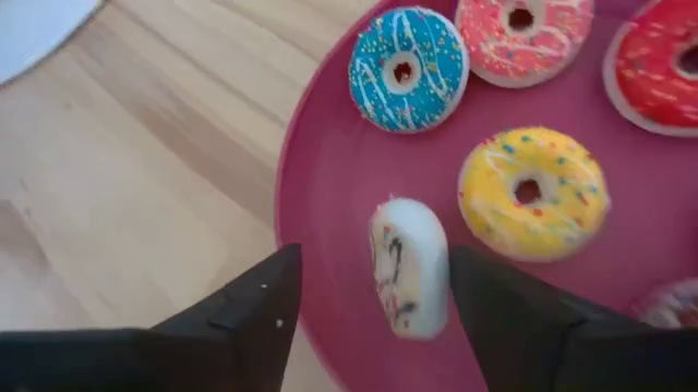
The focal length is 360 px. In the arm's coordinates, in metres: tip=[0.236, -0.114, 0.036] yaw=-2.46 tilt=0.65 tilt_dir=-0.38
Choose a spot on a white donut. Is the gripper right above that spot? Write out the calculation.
White donut: at (409, 265)
Going straight down, the gripper lands at: (389, 260)
Offset right in the picture ≈ 0.007 m
Offset up in the picture ≈ -0.001 m
Picture right, in the arm's axes = (cos(yaw), sin(yaw)) = (cos(-2.46), sin(-2.46)) = (-0.777, -0.630)
Picture up, in the arm's axes = (-sin(yaw), cos(yaw)) = (0.630, -0.777)
Move = offset right · picture right + offset up · picture up = 0.007 · (-0.777, -0.630) + (-0.001) · (0.630, -0.777) = (-0.006, -0.004) m
Target = tip + move = (0.236, -0.114) + (-0.006, -0.004) = (0.230, -0.118) m
Length of the move = √((-0.006)² + (-0.004)²) = 0.007 m
Lined up (within 0.02 m)? 0.007 < 0.02, so yes
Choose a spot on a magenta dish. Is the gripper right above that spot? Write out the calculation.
Magenta dish: at (326, 218)
Going straight down, the gripper lands at: (389, 260)
Offset right in the picture ≈ -0.036 m
Offset up in the picture ≈ 0.020 m
Picture right, in the arm's axes = (cos(yaw), sin(yaw)) = (cos(-2.46), sin(-2.46)) = (-0.777, -0.630)
Picture up, in the arm's axes = (-sin(yaw), cos(yaw)) = (0.630, -0.777)
Move = offset right · picture right + offset up · picture up = -0.036 · (-0.777, -0.630) + 0.020 · (0.630, -0.777) = (0.041, 0.007) m
Target = tip + move = (0.236, -0.114) + (0.041, 0.007) = (0.277, -0.107) m
Length of the move = √(0.041² + 0.007²) = 0.042 m
Lined up (within 0.02 m)? 0.042 ≥ 0.02, so no
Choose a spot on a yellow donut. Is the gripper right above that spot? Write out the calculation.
Yellow donut: at (532, 193)
Going straight down, the gripper lands at: (389, 260)
Offset right in the picture ≈ 0.048 m
Offset up in the picture ≈ 0.024 m
Picture right, in the arm's axes = (cos(yaw), sin(yaw)) = (cos(-2.46), sin(-2.46)) = (-0.777, -0.630)
Picture up, in the arm's axes = (-sin(yaw), cos(yaw)) = (0.630, -0.777)
Move = offset right · picture right + offset up · picture up = 0.048 · (-0.777, -0.630) + 0.024 · (0.630, -0.777) = (-0.022, -0.049) m
Target = tip + move = (0.236, -0.114) + (-0.022, -0.049) = (0.214, -0.163) m
Length of the move = √((-0.022)² + (-0.049)²) = 0.054 m
Lined up (within 0.02 m)? 0.054 ≥ 0.02, so no
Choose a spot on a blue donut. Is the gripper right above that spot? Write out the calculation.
Blue donut: at (407, 69)
Going straight down, the gripper lands at: (389, 260)
Offset right in the picture ≈ 0.006 m
Offset up in the picture ≈ 0.076 m
Picture right, in the arm's axes = (cos(yaw), sin(yaw)) = (cos(-2.46), sin(-2.46)) = (-0.777, -0.630)
Picture up, in the arm's axes = (-sin(yaw), cos(yaw)) = (0.630, -0.777)
Move = offset right · picture right + offset up · picture up = 0.006 · (-0.777, -0.630) + 0.076 · (0.630, -0.777) = (0.043, -0.063) m
Target = tip + move = (0.236, -0.114) + (0.043, -0.063) = (0.279, -0.177) m
Length of the move = √(0.043² + (-0.063)²) = 0.076 m
Lined up (within 0.02 m)? 0.076 ≥ 0.02, so no
